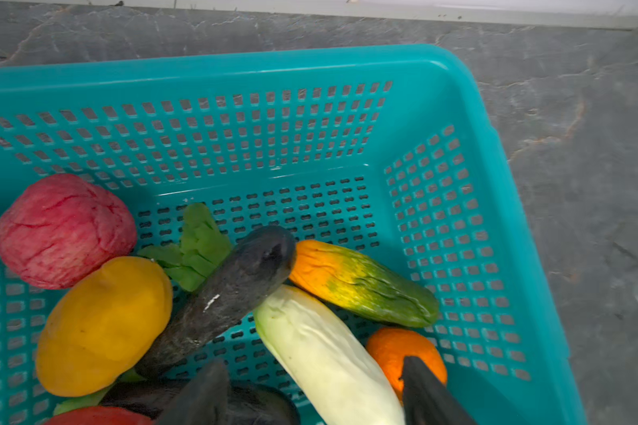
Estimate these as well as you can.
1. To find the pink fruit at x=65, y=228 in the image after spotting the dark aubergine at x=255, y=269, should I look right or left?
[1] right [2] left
2
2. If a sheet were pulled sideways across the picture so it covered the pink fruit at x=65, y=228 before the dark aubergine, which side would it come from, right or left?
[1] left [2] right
1
